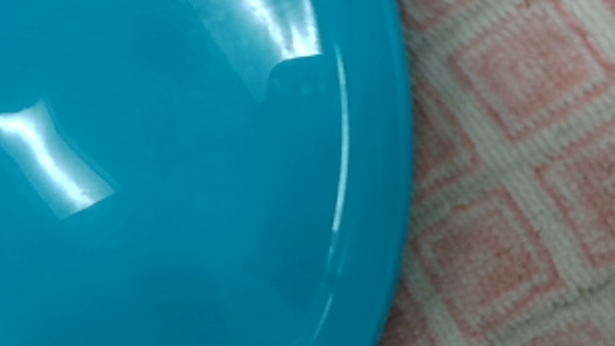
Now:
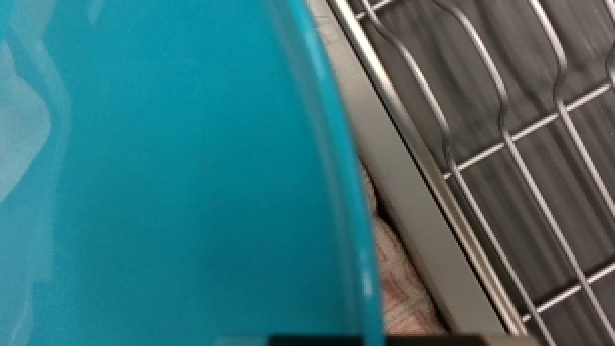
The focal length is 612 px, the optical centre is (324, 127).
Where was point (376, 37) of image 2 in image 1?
out of view
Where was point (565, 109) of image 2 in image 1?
out of view
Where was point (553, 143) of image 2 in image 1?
out of view
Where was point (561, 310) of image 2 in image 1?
out of view
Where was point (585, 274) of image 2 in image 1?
out of view
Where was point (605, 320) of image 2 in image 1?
out of view
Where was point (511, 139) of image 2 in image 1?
out of view
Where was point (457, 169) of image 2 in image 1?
out of view
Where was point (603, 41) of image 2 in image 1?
out of view
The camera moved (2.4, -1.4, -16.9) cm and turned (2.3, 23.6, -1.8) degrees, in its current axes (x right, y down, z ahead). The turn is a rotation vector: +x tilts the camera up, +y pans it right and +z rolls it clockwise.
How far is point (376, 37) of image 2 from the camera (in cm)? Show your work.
In image 1: out of view, so can't triangulate
Depth by eye ≈ 32.3 cm
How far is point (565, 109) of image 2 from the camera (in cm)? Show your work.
In image 1: out of view, so can't triangulate
Depth by eye ≈ 32.2 cm
